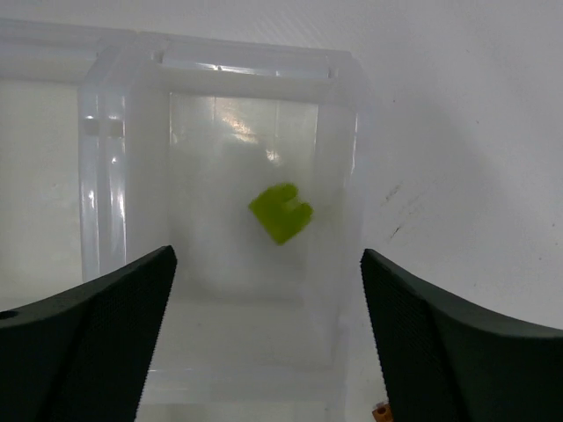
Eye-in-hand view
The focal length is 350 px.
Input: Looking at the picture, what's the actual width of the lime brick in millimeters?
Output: 32 millimetres
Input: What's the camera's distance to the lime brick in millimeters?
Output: 240 millimetres
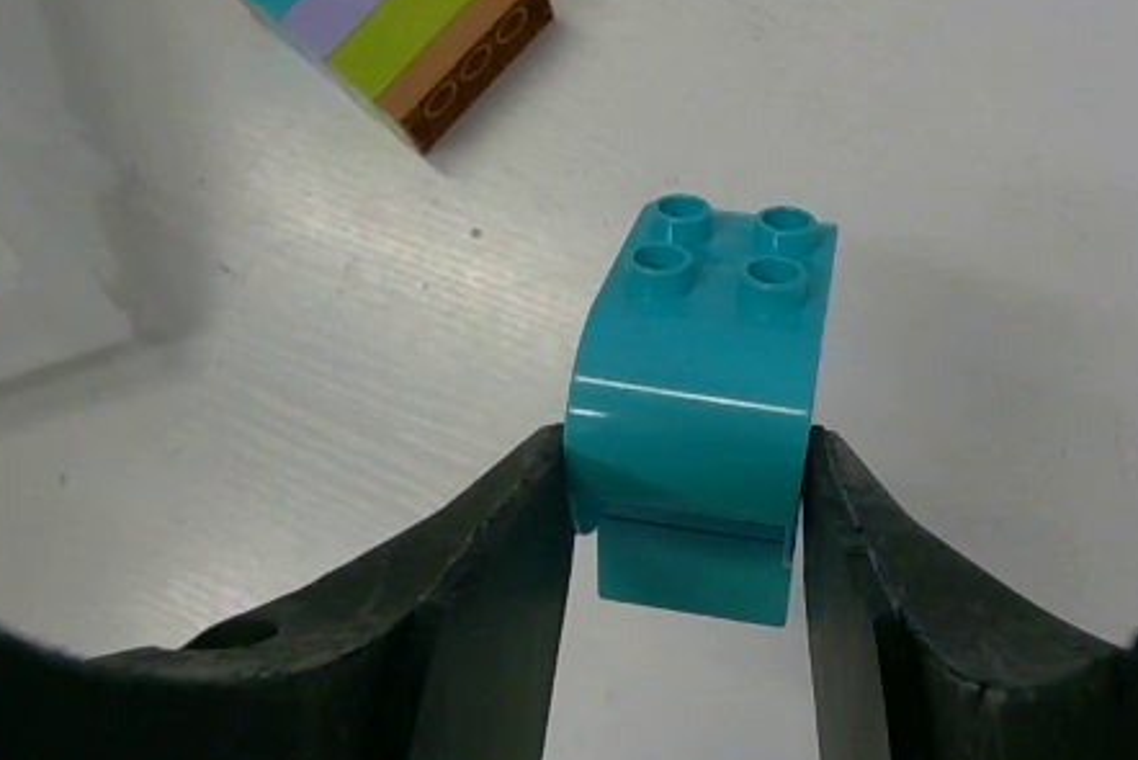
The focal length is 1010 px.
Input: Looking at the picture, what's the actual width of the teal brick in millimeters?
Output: 32 millimetres
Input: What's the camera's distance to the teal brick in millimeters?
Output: 140 millimetres
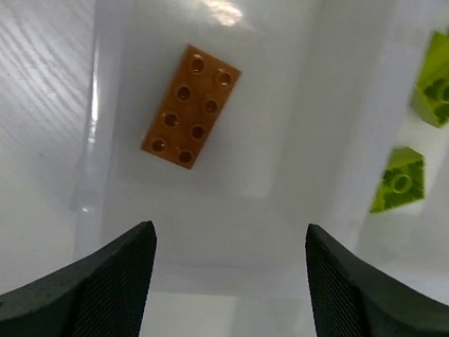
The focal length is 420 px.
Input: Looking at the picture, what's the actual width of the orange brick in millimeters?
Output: 31 millimetres
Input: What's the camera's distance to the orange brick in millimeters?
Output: 230 millimetres
